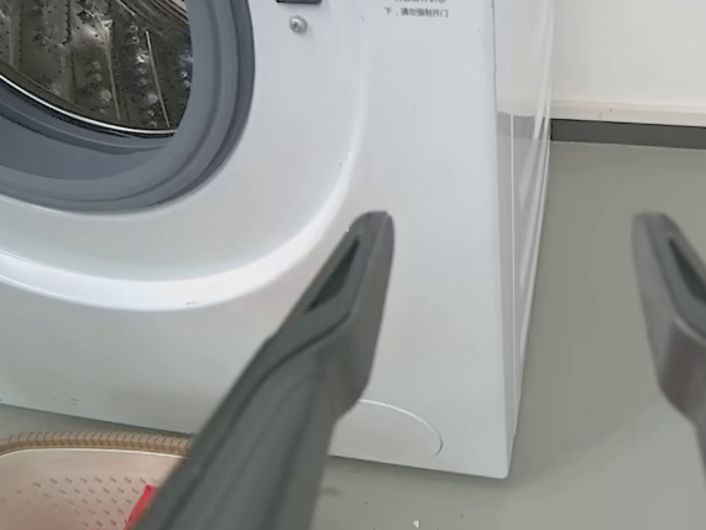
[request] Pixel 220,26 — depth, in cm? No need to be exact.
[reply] 33
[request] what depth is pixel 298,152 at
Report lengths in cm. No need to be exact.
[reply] 37
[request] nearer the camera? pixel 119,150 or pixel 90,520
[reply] pixel 119,150
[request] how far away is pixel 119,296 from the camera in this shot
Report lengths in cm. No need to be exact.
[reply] 52
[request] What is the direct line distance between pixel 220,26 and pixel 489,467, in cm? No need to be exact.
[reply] 43
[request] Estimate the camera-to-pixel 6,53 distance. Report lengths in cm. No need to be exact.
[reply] 63
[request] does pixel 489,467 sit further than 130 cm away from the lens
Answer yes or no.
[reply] no
